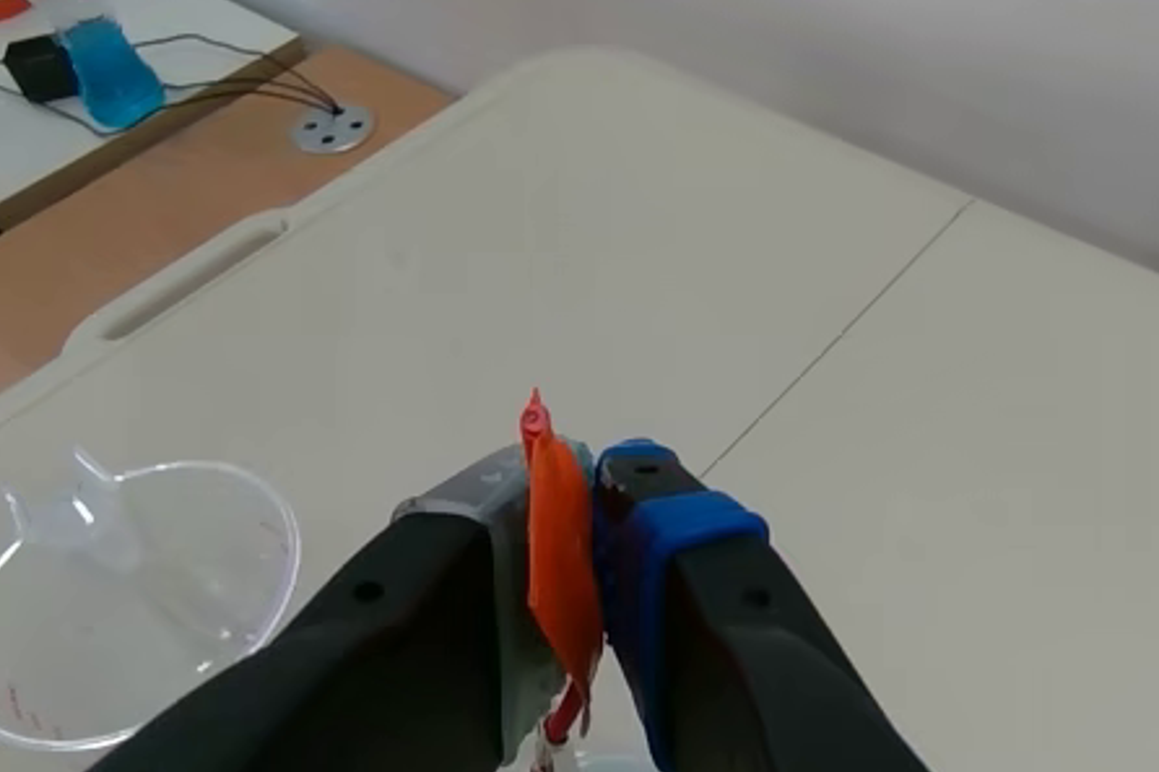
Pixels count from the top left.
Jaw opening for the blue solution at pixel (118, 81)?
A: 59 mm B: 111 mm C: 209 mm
A
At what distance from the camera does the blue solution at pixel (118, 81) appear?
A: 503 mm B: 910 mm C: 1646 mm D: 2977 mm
B
